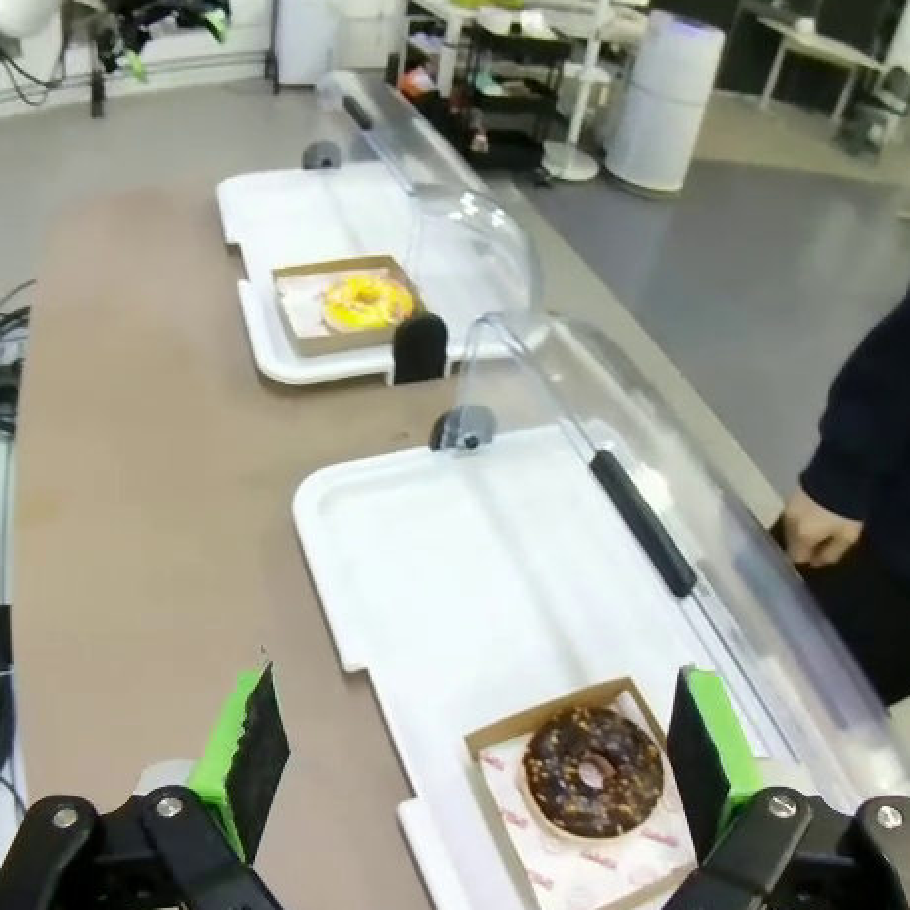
The yellow sprinkled donut seen at x=365, y=301 — how wide is it in reality? Round it. Tell me briefly.
Roughly 4 inches.
Quick one: depth of the yellow sprinkled donut seen at x=365, y=301? Round it. Tell me briefly.
Close to 29 inches.
How far away does the chocolate donut seen at x=590, y=763 sit from the point where this was shot? Round it. Answer in a sentence.
It's about 17 inches away.
